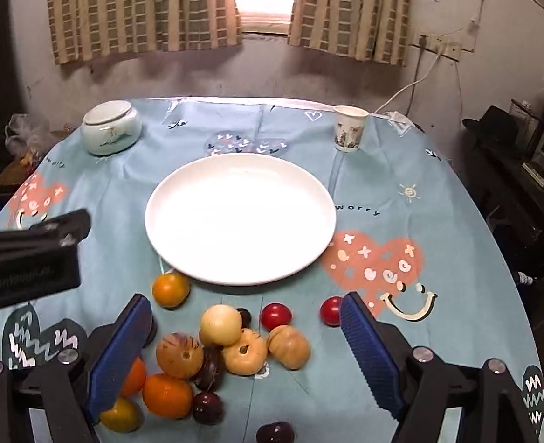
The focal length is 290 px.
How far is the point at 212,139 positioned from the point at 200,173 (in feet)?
0.51

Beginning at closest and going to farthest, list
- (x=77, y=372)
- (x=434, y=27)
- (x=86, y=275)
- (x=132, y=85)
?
(x=77, y=372) → (x=86, y=275) → (x=434, y=27) → (x=132, y=85)

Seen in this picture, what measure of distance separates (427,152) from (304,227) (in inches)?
15.40

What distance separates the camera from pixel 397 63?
89.9cm

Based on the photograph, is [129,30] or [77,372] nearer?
[77,372]

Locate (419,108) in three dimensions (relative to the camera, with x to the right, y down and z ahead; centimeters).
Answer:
(68.9, -51.3, 111.9)

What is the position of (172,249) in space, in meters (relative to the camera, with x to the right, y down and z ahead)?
(-0.124, 0.035, 0.343)

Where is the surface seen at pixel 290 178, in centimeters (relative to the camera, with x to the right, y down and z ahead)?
(3.0, -6.9, 45.2)

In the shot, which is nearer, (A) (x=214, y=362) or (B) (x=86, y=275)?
(A) (x=214, y=362)

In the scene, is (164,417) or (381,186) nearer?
(164,417)

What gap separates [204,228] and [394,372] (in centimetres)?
34.2

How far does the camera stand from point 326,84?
111.1 cm

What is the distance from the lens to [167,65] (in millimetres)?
1055

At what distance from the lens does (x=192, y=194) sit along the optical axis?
0.42m

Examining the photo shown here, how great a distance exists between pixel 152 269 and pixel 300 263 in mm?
180

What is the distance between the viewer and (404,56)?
885 millimetres

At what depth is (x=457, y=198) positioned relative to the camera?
0.46 meters

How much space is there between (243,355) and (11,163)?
1480 millimetres

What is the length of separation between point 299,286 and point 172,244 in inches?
6.57

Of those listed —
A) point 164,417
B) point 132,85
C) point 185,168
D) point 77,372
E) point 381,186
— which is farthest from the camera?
point 132,85

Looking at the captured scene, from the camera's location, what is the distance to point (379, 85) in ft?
3.56

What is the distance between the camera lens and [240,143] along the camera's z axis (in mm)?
562

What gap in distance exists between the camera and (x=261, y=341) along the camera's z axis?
0.835 ft
